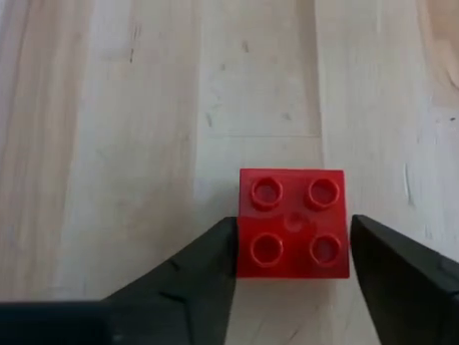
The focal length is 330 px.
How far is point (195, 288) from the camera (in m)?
0.063
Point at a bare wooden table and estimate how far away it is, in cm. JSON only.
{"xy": [101, 150], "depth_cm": 11.2}
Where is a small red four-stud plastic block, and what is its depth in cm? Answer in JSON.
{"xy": [293, 223], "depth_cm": 9.0}
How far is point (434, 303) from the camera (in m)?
0.063
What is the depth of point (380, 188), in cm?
11.4
